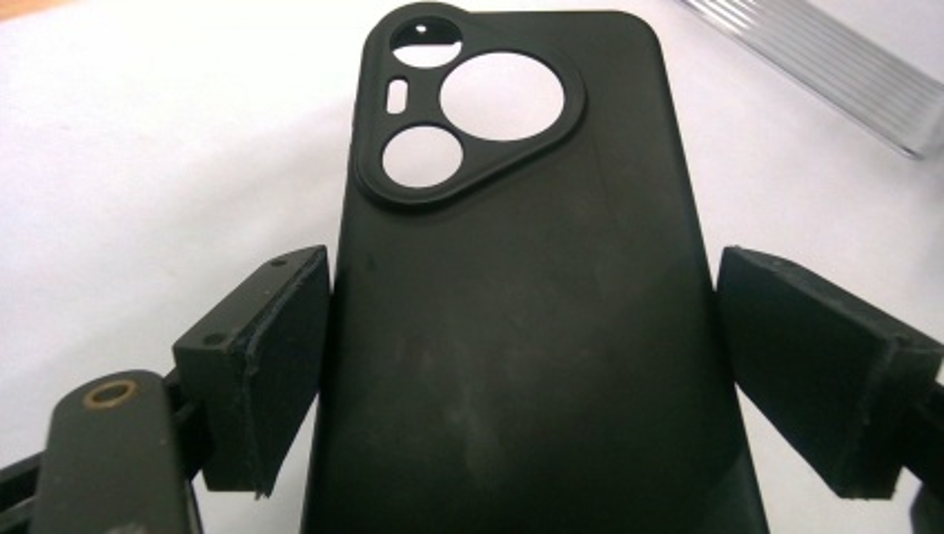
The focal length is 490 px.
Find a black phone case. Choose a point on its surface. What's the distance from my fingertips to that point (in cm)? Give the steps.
Where the fingertips would meet: at (515, 275), depth ≈ 11.2 cm
Black phone case: at (528, 412), depth ≈ 8.2 cm
Ahead = object depth − fingertip depth = 8.2 − 11.2 = -3.0 cm
Right of the fingertips ≈ 0.0 cm
Down from the fingertips ≈ 2.3 cm
Distance = √(ahead² + right² + down²) = √((-3.0)² + 0.0² + 2.3²) = 3.8 cm
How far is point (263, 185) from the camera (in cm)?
19.4
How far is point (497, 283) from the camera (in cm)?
9.0
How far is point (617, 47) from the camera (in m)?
0.112
